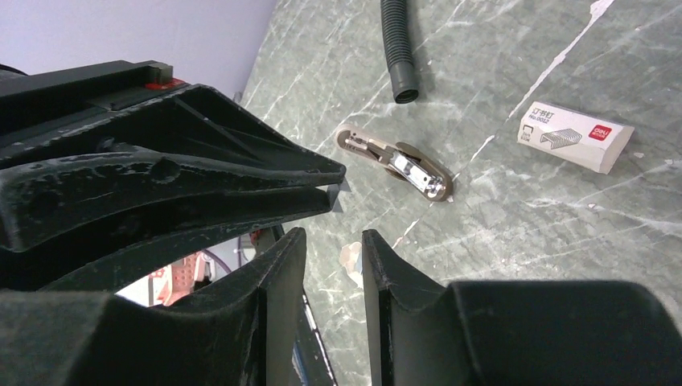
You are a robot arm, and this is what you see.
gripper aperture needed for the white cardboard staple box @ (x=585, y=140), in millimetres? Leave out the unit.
28
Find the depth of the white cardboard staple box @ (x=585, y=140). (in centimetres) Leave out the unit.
19.8
